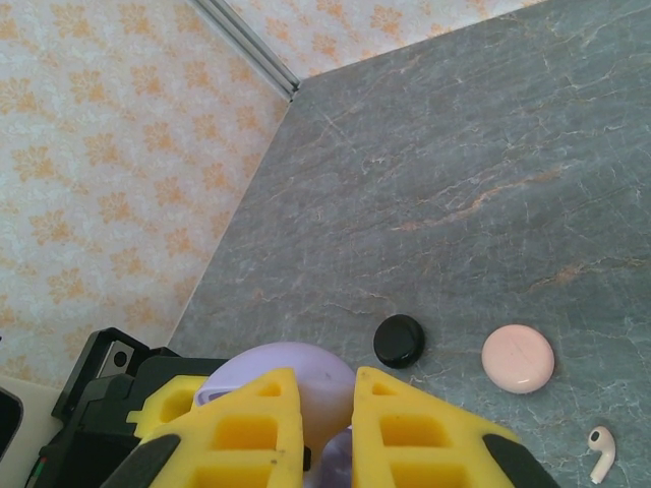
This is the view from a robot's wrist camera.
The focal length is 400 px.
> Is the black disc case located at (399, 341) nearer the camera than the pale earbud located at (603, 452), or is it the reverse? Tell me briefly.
The pale earbud is nearer.
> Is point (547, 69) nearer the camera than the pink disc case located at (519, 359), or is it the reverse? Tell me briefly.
The pink disc case located at (519, 359) is nearer.
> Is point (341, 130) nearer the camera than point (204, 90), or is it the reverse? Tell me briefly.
Point (341, 130) is nearer.
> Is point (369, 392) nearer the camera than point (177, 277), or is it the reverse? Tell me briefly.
Point (369, 392) is nearer.
